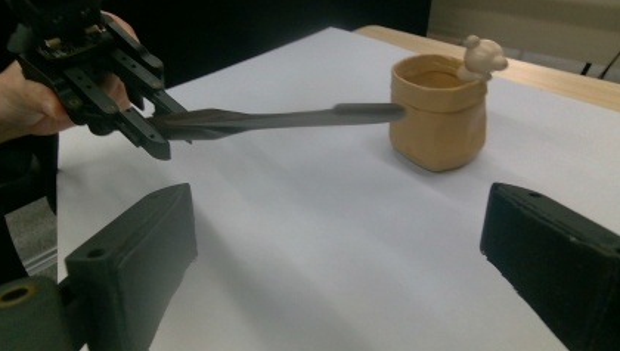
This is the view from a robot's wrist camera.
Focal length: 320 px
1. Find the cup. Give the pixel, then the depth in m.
(x=439, y=115), 0.25 m
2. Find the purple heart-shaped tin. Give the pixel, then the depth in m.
I'd need a view that shows the purple heart-shaped tin, and this one doesn't.
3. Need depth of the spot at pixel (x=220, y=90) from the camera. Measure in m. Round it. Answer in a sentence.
The range from the camera to the spot at pixel (x=220, y=90) is 0.49 m.
